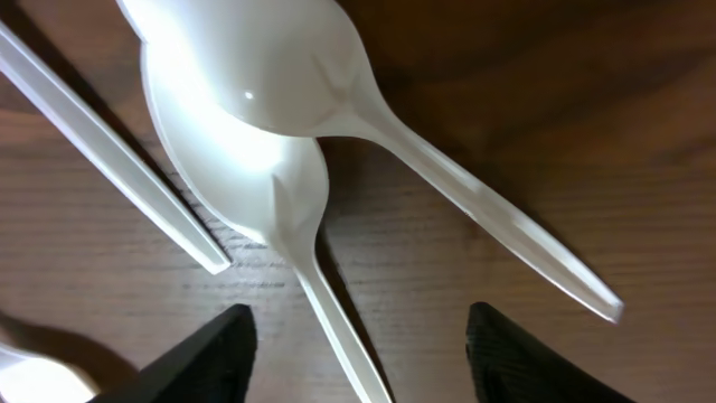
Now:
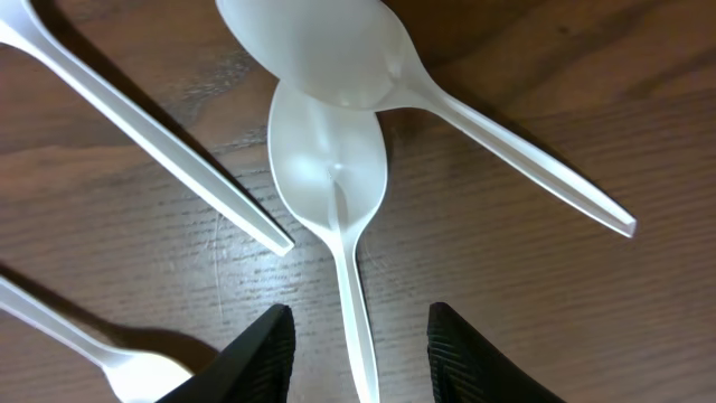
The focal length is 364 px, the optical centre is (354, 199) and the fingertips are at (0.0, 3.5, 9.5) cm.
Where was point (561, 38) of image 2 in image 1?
[586, 74]
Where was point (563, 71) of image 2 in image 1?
[580, 114]
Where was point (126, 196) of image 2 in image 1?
[35, 174]
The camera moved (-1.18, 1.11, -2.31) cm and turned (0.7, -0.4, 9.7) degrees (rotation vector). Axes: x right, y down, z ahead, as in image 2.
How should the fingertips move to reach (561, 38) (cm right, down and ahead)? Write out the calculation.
In image 1: (586, 74)
Lens distortion: small
Corrected for the turn = (586, 74) rotated by (-0.7, 0.4, -9.7) degrees = (564, 41)
Shift in x = 564 - 561 = 3 px, too small to triangulate
Depth ~ 11.5 cm
Right of the camera = (x - centre x) * depth / focal length = (561 - 354) * 11.5 / 364 = 6.5 cm
Down from the camera = (y - centre y) * depth / focal length = (38 - 199) * 11.5 / 364 = -5.1 cm
Offset = (right, down, depth) - fingertips = (6.5, -5.1, 11.5) - (0.0, 3.5, 9.5) = (6.5, -8.6, 2.0) cm
Is that point where the fingertips would close? no
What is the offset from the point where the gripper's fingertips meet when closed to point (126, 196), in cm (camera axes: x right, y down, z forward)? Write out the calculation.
In image 1: (35, 174)
Lens distortion: small
Corrected for the turn = (35, 174) rotated by (-0.7, 0.4, -9.7) degrees = (40, 232)
Shift in x = 40 - 126 = -86 px
Pixels from centre = 40 - 354 = -314 px
Depth = (focal length * move right - pixels from centre * move ahead) / shift = (364 * (-1.18) - (-314) * (-2.31)) / (-86) = (-429.52 - 725.34) / (-86) = -1154.86 / (-86) = 13.4 cm
Right of the camera = (x - centre x) * depth / focal length = (126 - 354) * 13.4 / 364 = -8.4 cm
Down from the camera = (y - centre y) * depth / focal length = (196 - 199) * 13.4 / 364 = -0.1 cm
Offset = (right, down, depth) - fingertips = (-8.4, -0.1, 13.4) - (0.0, 3.5, 9.5) = (-8.4, -3.6, 3.9) cm
Is that point where the fingertips would close? no
